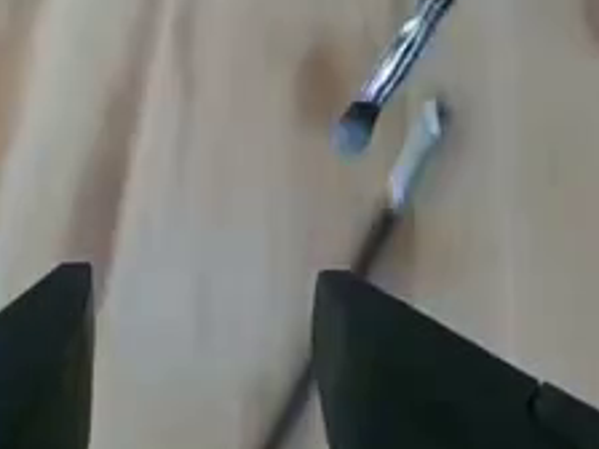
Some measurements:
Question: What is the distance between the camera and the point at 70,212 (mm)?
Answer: 286 mm

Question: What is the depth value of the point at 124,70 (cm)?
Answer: 31.4 cm

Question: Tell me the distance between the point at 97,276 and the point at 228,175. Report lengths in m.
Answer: 0.058 m

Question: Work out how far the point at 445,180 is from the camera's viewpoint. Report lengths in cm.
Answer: 31.3 cm

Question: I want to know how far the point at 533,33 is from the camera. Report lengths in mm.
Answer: 347 mm

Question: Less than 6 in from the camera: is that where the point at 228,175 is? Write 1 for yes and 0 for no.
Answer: 0

